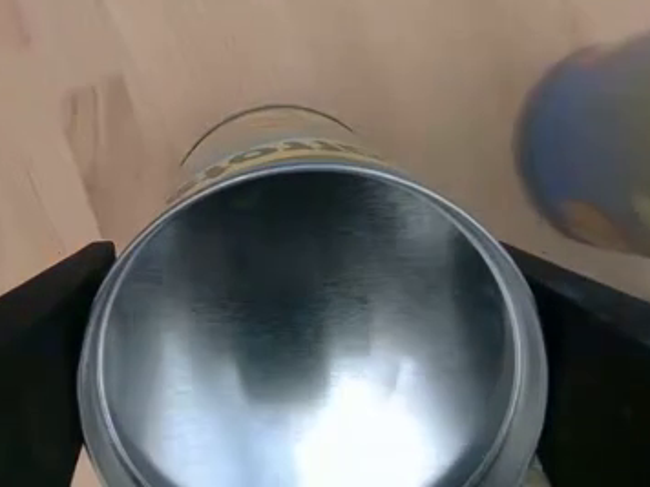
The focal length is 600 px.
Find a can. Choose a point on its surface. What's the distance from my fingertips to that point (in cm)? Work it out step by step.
Where the fingertips would meet: at (303, 264), depth: about 10.9 cm
Can: at (316, 356), depth: about 9.3 cm
Ahead = object depth - fingertip depth = 9.3 - 10.9 = -1.6 cm
Right of the fingertips: about 0.1 cm
Down from the fingertips: about 1.2 cm
Distance = sqrt(ahead^2 + right^2 + down^2) = sqrt((-1.6)^2 + 0.1^2 + 1.2^2) = 2.0 cm
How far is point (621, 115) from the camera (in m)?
0.135
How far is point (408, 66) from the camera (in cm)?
19.5
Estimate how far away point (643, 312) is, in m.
0.076
